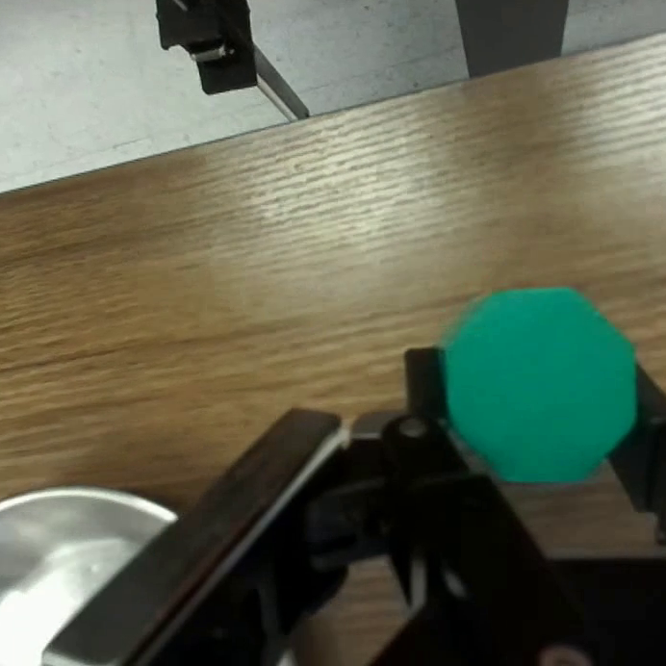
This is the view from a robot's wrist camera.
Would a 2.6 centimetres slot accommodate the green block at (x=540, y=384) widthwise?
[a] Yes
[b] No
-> [b]
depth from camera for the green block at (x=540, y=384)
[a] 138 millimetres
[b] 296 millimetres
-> [a]
